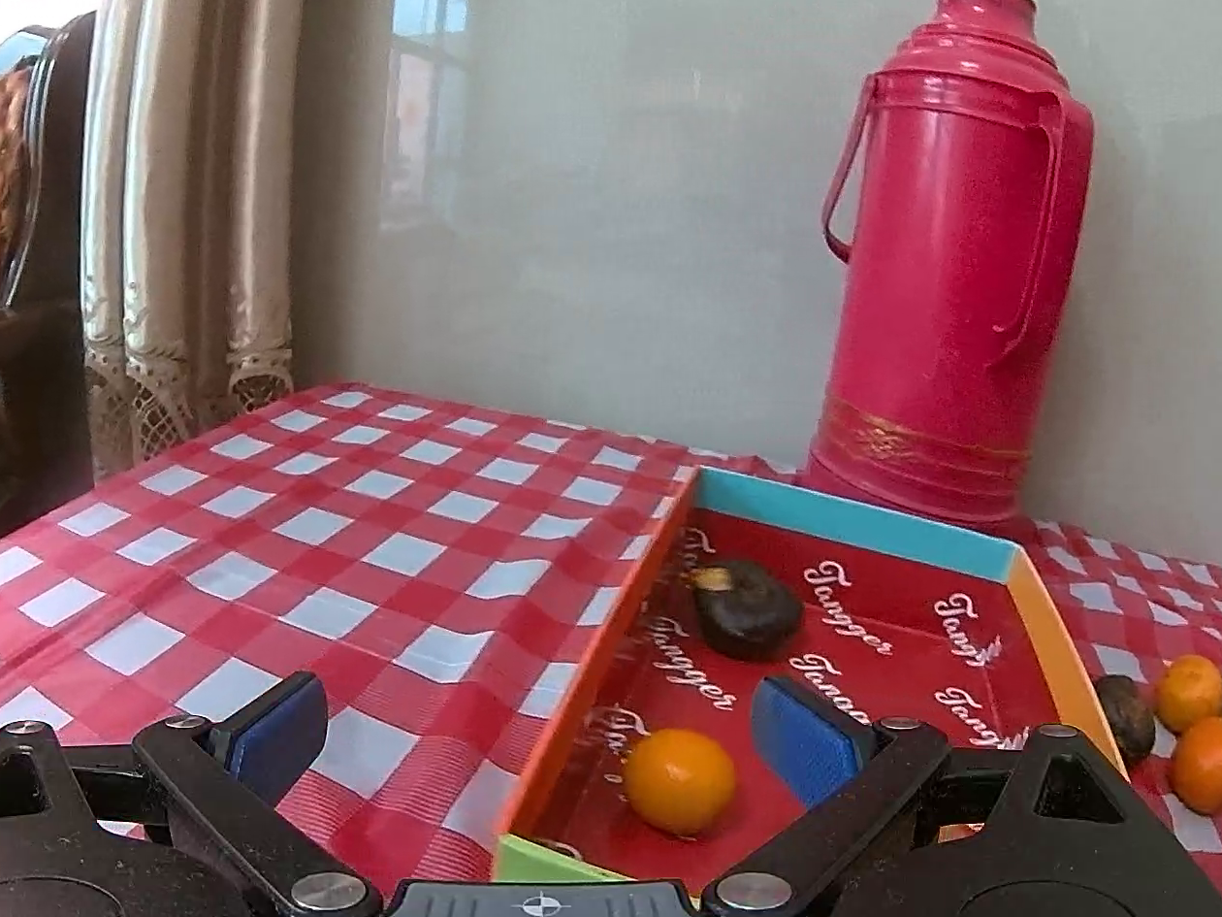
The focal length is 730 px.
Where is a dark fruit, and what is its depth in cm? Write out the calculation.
Pixel: (744, 605)
Edges: (737, 559), (759, 660)
Size in pixels = sqrt((759 - 737)^2 + (660 - 559)^2) = 103 px
True size: about 4.3 cm
Distance = focal length * true size / size in pixels = 730 * 4.3 / 103 = 30.5 cm
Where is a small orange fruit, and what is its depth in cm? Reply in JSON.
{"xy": [679, 776], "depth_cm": 19.2}
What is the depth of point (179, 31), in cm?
43.6
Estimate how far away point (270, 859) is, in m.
0.064
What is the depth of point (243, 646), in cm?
26.3
